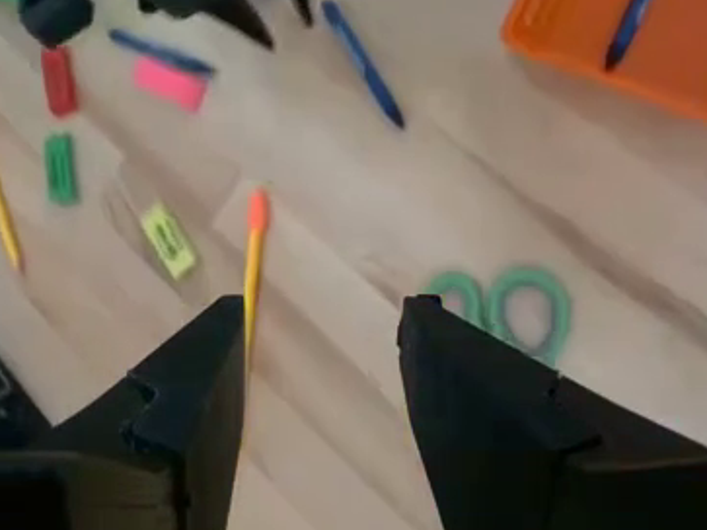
Are my finger tips less than 48 centimetres off from the scissors near (483, 308)? Return a boolean.
True
So how far away from us is the pink eraser near (168, 82) in this picture in cm? Roughly is fine. Write numbers in words.
Forty-two centimetres.
Is the pink eraser near (168, 82) on the gripper's line, within 4 centimetres? Return a boolean.
False
